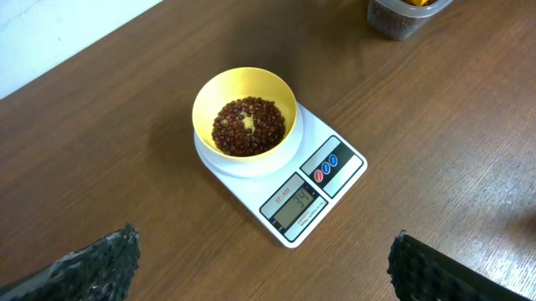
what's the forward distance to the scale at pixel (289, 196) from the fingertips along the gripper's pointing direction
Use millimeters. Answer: That'd be 203 mm.
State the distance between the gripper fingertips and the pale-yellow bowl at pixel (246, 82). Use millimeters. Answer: 282 mm in a straight line.
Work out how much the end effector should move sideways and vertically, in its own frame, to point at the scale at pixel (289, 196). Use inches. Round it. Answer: It's 1 in to the right and 5 in down in the gripper's frame.
